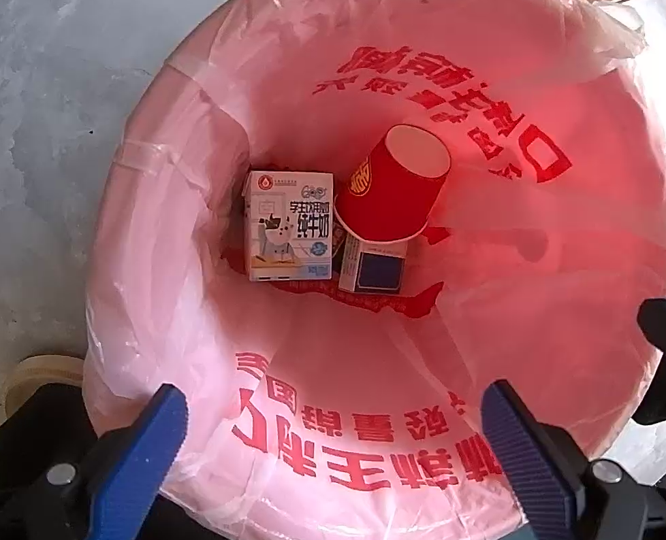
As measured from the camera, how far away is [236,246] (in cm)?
33.4

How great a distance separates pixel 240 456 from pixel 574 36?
0.720 ft

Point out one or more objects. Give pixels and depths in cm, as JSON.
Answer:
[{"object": "red paper cup", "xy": [393, 192], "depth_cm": 30.6}, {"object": "small box", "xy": [372, 266], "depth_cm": 35.7}, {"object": "milk carton", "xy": [291, 226], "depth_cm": 31.5}, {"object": "pink-lined bin", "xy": [597, 385], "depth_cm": 18.9}, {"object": "floor", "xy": [18, 66], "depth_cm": 29.3}]

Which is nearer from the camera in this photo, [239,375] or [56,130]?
[239,375]

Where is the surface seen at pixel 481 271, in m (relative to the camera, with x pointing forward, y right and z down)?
(0.305, 0.113, 0.001)

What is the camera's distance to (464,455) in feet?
0.70

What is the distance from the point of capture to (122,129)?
0.34 m

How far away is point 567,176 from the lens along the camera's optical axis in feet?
0.69

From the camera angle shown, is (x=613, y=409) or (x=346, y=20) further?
(x=613, y=409)

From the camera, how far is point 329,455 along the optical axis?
0.689ft

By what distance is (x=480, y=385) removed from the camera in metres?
0.25

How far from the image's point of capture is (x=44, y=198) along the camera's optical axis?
329mm

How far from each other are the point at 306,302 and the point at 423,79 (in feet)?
0.67

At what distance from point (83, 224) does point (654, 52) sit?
83.2cm

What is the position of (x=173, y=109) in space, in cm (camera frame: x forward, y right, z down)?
(10.2, -4.3, -4.4)

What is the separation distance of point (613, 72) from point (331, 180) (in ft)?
0.72

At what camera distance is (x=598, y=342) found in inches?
7.80

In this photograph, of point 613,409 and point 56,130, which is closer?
point 613,409
